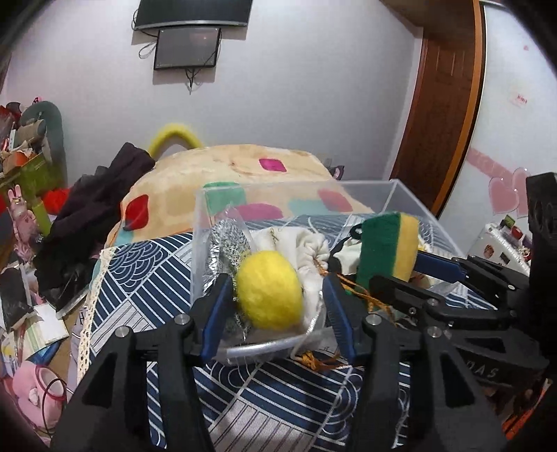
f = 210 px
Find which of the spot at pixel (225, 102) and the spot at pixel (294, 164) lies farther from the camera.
The spot at pixel (225, 102).

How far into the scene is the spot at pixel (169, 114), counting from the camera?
1.14 meters.

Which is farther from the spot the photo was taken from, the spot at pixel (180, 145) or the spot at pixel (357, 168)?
The spot at pixel (357, 168).

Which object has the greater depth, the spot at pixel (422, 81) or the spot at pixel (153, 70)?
The spot at pixel (422, 81).

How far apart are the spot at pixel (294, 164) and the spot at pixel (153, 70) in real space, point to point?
1.14 meters.

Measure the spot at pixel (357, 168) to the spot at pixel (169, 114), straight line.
1.76 meters.

